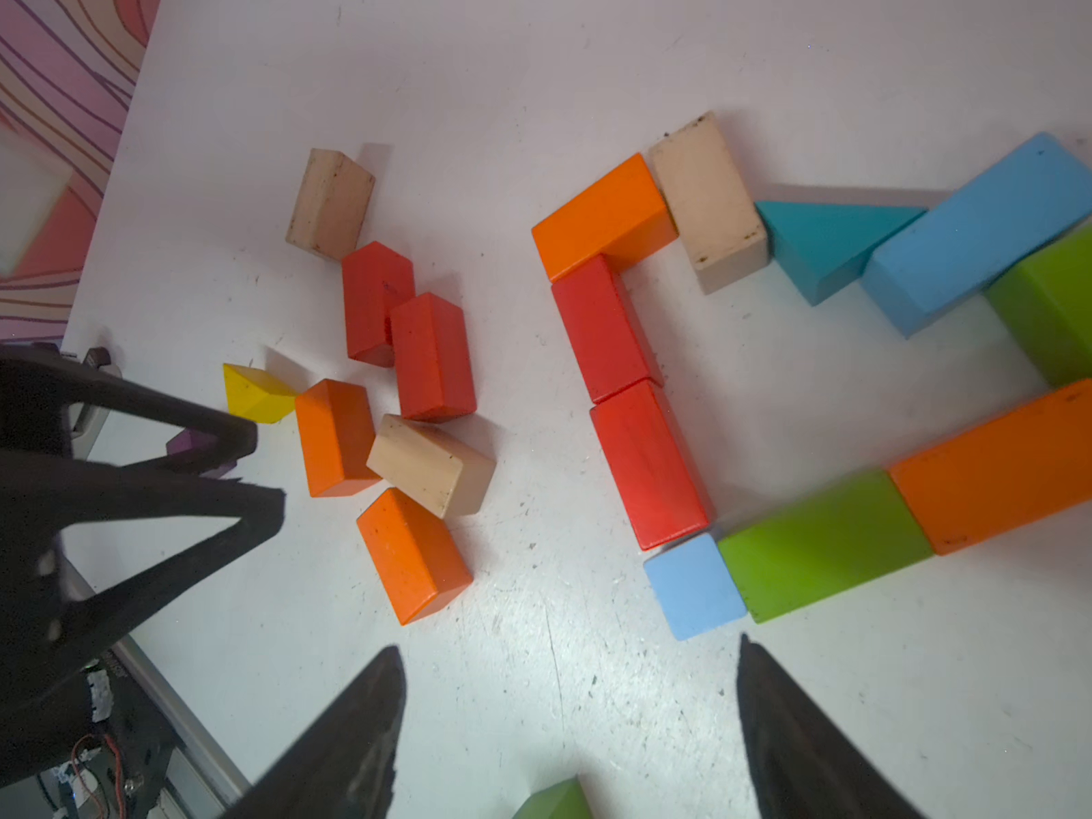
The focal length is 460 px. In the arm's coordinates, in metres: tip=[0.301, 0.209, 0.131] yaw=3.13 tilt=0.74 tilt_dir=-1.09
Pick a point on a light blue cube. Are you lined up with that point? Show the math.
Light blue cube: pixel (691, 585)
Spot straight below the gripper: (671, 590)
Gap right in the image ~ 0.008 m
Gap up in the image ~ 0.002 m
Image right, in the arm's axes = (cos(yaw), sin(yaw)) = (cos(3.13), sin(3.13)) = (-1.000, 0.012)
Image up, in the arm's axes = (-sin(yaw), cos(yaw)) = (-0.012, -1.000)
Move = gap right * image right + gap up * image up = 0.008 * (-1.000, 0.012) + 0.002 * (-0.012, -1.000) = (-0.008, -0.002) m
New position = tip + move = (0.301, 0.209) + (-0.008, -0.002) = (0.293, 0.207) m
Distance to move = sqrt((-0.008)**2 + (-0.002)**2) = 0.008 m
Lined up (within 0.02 m)? 0.008 < 0.02, so yes
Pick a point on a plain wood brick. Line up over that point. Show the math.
Plain wood brick: pixel (712, 212)
Spot straight below the gripper: (671, 590)
Gap right in the image ~ 0.021 m
Gap up in the image ~ 0.140 m
Image right, in the arm's axes = (cos(yaw), sin(yaw)) = (cos(3.13), sin(3.13)) = (-1.000, 0.012)
Image up, in the arm's axes = (-sin(yaw), cos(yaw)) = (-0.012, -1.000)
Move = gap right * image right + gap up * image up = 0.021 * (-1.000, 0.012) + 0.140 * (-0.012, -1.000) = (-0.023, -0.140) m
New position = tip + move = (0.301, 0.209) + (-0.023, -0.140) = (0.278, 0.069) m
Distance to move = sqrt((-0.023)**2 + (-0.140)**2) = 0.142 m
Already lined up (within 0.02 m)? 0.142 >= 0.02, so no
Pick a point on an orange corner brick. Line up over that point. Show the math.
Orange corner brick: pixel (605, 215)
Spot straight below the gripper: (671, 590)
Gap right in the image ~ -0.026 m
Gap up in the image ~ 0.150 m
Image right, in the arm's axes = (cos(yaw), sin(yaw)) = (cos(3.13), sin(3.13)) = (-1.000, 0.012)
Image up, in the arm's axes = (-sin(yaw), cos(yaw)) = (-0.012, -1.000)
Move = gap right * image right + gap up * image up = -0.026 * (-1.000, 0.012) + 0.150 * (-0.012, -1.000) = (0.024, -0.150) m
New position = tip + move = (0.301, 0.209) + (0.024, -0.150) = (0.325, 0.059) m
Distance to move = sqrt(0.024**2 + (-0.150)**2) = 0.152 m
Already lined up (within 0.02 m)? 0.152 >= 0.02, so no
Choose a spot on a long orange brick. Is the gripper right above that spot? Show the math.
Long orange brick: pixel (1022, 464)
Spot straight below the gripper: (671, 590)
Gap right in the image ~ 0.112 m
Gap up in the image ~ 0.043 m
Image right, in the arm's axes = (cos(yaw), sin(yaw)) = (cos(3.13), sin(3.13)) = (-1.000, 0.012)
Image up, in the arm's axes = (-sin(yaw), cos(yaw)) = (-0.012, -1.000)
Move = gap right * image right + gap up * image up = 0.112 * (-1.000, 0.012) + 0.043 * (-0.012, -1.000) = (-0.113, -0.042) m
New position = tip + move = (0.301, 0.209) + (-0.113, -0.042) = (0.188, 0.167) m
Distance to move = sqrt((-0.113)**2 + (-0.042)**2) = 0.121 m
Lined up (within 0.02 m)? 0.121 >= 0.02, so no
